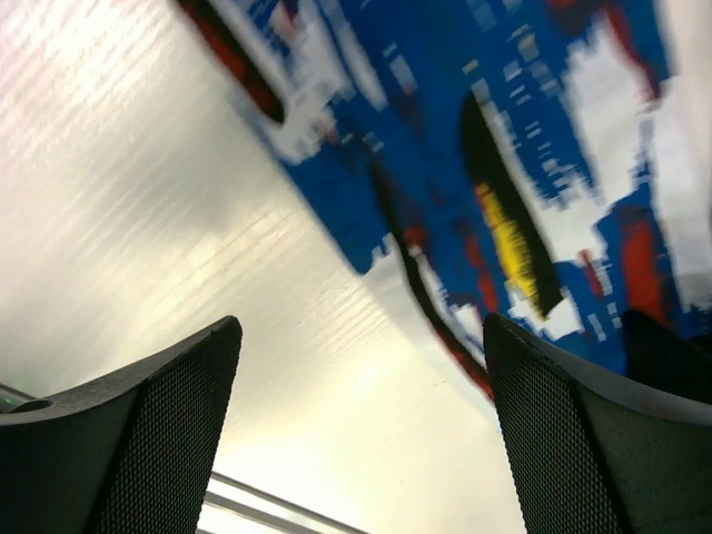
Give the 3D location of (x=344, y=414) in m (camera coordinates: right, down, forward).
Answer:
(-0.010, 0.085, 0.255)

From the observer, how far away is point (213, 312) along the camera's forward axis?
195 mm

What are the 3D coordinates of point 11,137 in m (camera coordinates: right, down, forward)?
(-0.114, -0.043, 0.140)

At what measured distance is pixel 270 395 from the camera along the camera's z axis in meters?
0.230

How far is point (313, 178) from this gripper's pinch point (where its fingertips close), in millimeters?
64

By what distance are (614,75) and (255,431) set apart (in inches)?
9.91

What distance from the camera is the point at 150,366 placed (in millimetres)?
97

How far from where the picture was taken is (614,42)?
0.186 m

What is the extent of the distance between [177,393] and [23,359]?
0.127m

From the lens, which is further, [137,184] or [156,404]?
[137,184]

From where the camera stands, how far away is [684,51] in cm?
19.9

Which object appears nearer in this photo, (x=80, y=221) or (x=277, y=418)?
(x=80, y=221)

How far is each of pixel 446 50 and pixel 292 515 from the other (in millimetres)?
289

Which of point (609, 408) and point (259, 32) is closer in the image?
point (609, 408)

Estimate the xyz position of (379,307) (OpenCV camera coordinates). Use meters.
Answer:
(0.009, 0.020, 0.221)

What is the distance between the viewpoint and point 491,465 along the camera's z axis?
13.10 inches

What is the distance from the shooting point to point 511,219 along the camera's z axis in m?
0.217

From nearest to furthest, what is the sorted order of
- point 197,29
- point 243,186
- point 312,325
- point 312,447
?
point 197,29 → point 243,186 → point 312,325 → point 312,447

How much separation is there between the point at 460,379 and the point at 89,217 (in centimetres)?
21.3

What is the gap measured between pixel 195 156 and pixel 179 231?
0.031m

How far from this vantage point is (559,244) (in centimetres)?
23.5

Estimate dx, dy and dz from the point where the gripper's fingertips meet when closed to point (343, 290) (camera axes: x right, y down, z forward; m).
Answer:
(-0.007, -0.008, 0.060)

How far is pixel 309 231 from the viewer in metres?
0.189

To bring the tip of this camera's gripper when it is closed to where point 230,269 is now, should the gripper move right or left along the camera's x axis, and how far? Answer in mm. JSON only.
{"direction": "left", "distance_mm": 55}

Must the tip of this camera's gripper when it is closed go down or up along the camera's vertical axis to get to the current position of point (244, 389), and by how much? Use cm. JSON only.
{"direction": "down", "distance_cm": 4.3}

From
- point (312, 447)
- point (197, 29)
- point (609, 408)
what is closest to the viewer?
point (609, 408)

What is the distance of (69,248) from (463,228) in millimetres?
167
